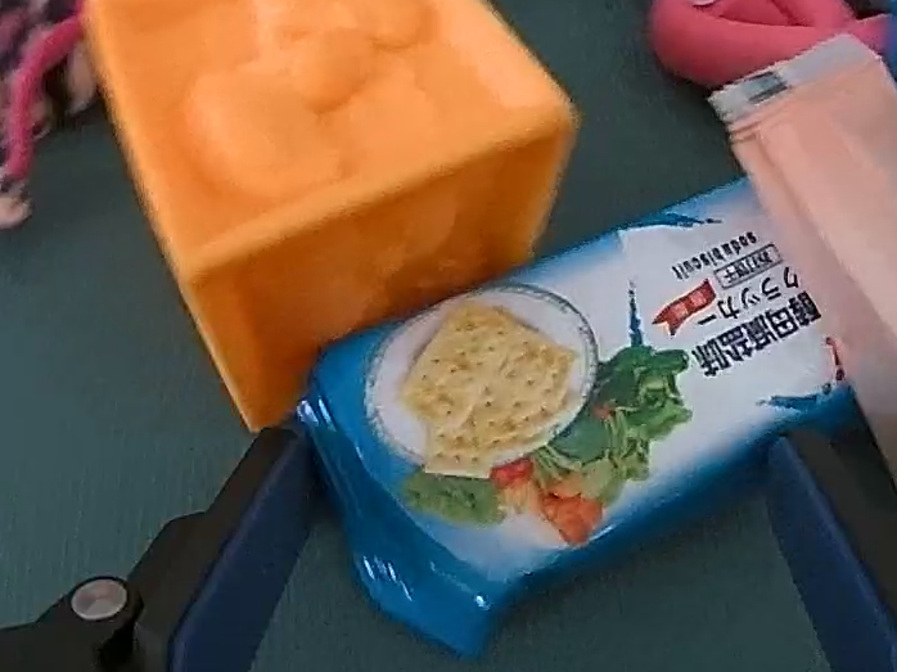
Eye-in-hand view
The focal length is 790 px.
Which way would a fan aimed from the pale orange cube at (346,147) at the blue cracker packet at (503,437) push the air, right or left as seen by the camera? right
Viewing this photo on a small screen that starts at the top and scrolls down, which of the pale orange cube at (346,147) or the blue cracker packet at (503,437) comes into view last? the blue cracker packet
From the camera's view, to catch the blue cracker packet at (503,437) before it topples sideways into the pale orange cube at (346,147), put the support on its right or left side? left
